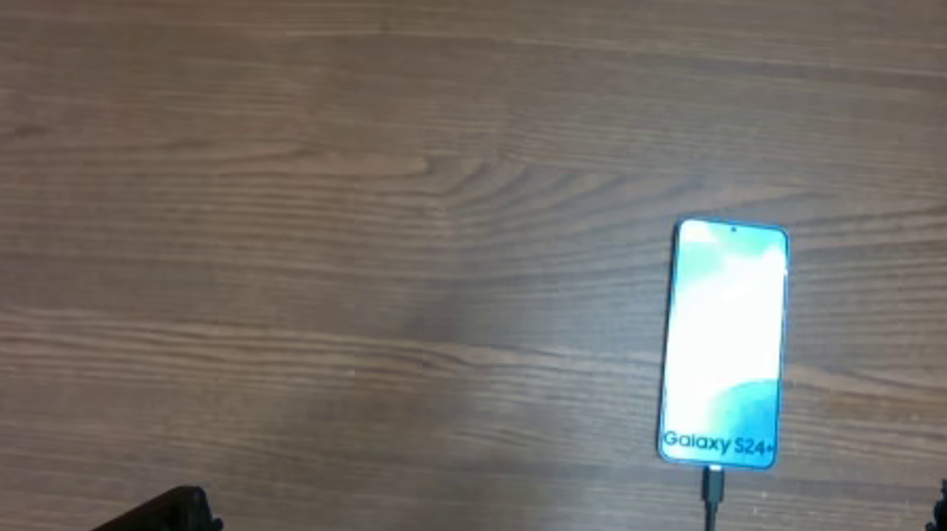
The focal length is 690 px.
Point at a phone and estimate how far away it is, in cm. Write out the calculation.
Pixel: (731, 260)
Endpoints: (717, 463), (734, 222)
Size in the image = √((734 − 717)² + (463 − 222)²) = 242 px
Physical size ≈ 15.6 cm
Distance from the camera = focal length × physical size ÷ size in the image = 690 × 15.6 ÷ 242 = 44.5 cm
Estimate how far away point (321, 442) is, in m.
0.431
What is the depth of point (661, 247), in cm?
46.0
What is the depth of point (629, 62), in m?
0.480
